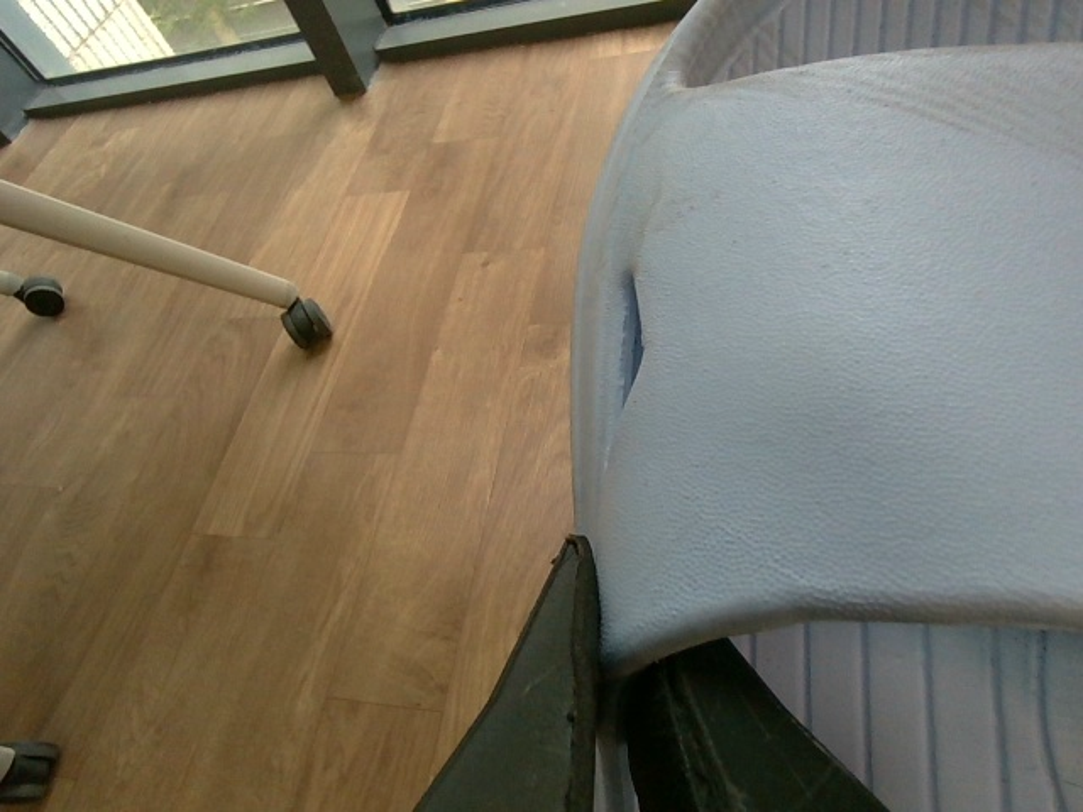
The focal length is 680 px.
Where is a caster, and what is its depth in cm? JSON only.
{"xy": [307, 323], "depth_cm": 80.2}
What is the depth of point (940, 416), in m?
0.06
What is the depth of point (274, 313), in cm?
88.9
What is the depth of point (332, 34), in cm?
105.5
